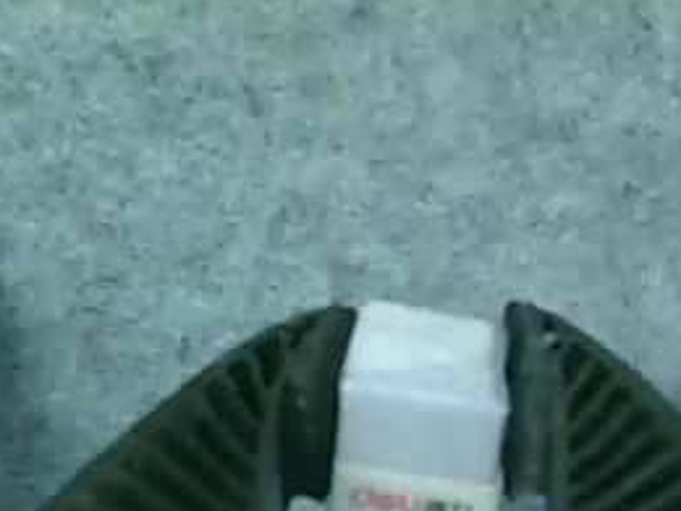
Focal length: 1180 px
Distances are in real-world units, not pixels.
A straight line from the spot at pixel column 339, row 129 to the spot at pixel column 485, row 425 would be 8.8 centimetres long.
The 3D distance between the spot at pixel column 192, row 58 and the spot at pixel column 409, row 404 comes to 9.8 centimetres.
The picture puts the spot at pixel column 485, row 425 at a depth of 11.3 centimetres.
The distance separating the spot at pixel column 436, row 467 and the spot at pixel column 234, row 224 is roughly 9.3 centimetres.
